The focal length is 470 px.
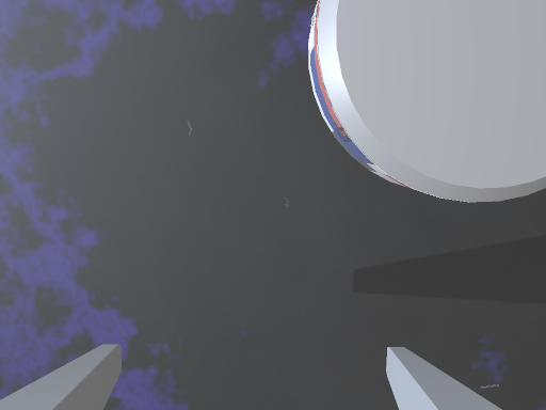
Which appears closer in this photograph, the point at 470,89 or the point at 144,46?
the point at 470,89

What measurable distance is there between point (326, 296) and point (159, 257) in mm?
57

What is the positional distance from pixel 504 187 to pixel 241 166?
0.08 metres

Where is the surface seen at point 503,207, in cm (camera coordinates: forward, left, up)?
(15.4, -7.5, -0.1)

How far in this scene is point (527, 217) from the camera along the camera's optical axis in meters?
0.15

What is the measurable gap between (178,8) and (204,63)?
18 millimetres

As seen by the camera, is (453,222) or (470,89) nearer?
(470,89)

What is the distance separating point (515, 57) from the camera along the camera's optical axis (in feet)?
0.37

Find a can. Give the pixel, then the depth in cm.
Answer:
(436, 92), 11.4 cm

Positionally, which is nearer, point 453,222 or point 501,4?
point 501,4

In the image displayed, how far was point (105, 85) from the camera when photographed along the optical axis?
0.15m

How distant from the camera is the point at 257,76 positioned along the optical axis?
0.484ft

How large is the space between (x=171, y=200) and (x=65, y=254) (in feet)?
0.13

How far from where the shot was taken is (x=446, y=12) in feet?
0.37

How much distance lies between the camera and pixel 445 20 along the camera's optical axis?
11.2 centimetres

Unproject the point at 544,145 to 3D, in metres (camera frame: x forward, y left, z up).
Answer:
(0.116, -0.067, 0.015)

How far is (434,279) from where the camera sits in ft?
0.51

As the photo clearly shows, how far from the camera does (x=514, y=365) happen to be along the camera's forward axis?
0.16 meters
